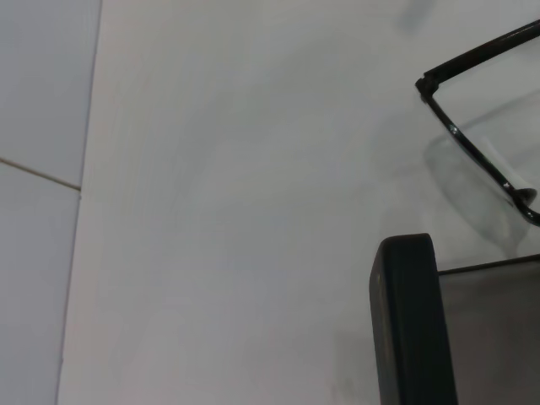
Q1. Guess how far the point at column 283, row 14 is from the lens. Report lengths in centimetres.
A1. Around 35.5 centimetres.

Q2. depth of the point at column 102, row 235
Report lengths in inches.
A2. About 15.3 inches from the camera.

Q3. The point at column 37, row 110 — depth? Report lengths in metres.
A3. Approximately 0.409 metres.

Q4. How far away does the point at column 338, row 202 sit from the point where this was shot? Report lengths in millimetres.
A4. Close to 288 millimetres.

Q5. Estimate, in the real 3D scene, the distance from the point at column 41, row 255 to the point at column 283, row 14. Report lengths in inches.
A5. It comes to 9.6 inches.

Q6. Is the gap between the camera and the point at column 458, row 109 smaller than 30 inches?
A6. Yes.

